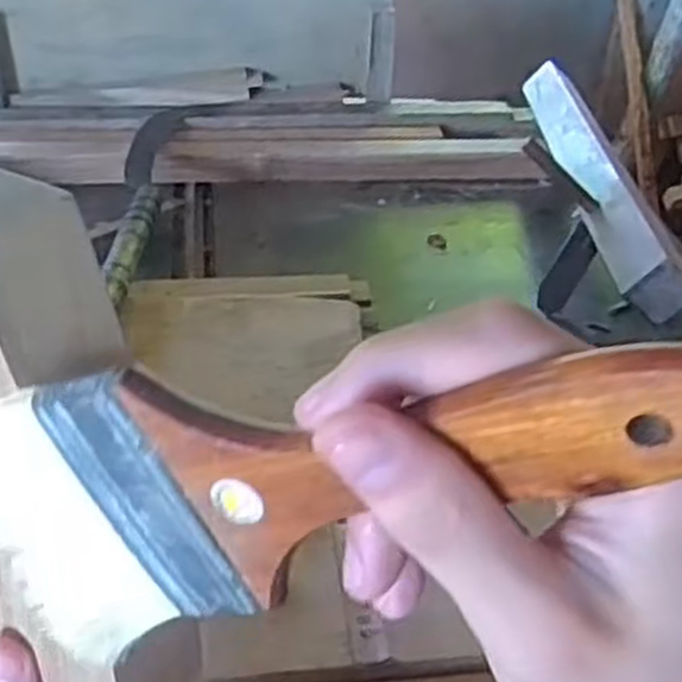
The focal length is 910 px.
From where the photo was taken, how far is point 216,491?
0.682 feet

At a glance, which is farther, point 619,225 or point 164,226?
point 164,226

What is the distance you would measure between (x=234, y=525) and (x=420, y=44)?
2.450 m

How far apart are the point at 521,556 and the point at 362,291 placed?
75.0 centimetres

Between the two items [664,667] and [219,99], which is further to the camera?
[219,99]

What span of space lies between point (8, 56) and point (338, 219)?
0.525m

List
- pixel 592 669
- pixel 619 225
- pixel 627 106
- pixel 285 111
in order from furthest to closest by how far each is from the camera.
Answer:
pixel 627 106, pixel 285 111, pixel 619 225, pixel 592 669

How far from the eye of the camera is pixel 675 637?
0.588 feet

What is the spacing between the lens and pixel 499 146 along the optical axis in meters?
1.242

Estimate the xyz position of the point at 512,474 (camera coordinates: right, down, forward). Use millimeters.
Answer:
(33, 26, 176)

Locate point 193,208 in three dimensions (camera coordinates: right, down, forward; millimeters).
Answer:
(-180, -161, 1121)

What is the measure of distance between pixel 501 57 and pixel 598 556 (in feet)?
8.408

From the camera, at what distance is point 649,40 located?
8.875 ft

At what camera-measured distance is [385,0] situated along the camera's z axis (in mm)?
1278

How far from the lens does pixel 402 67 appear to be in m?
2.518

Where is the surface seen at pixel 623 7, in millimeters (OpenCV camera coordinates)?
(834, -984, 2704)

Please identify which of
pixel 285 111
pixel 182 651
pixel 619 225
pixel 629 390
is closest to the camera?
pixel 629 390

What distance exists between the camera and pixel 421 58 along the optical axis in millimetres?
2514

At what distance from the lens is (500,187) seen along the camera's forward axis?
120.0 cm

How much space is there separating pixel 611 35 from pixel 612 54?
0.058m

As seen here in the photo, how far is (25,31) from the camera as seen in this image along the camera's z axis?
1.260 metres

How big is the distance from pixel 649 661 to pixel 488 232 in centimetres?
92.1

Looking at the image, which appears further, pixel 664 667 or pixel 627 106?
pixel 627 106
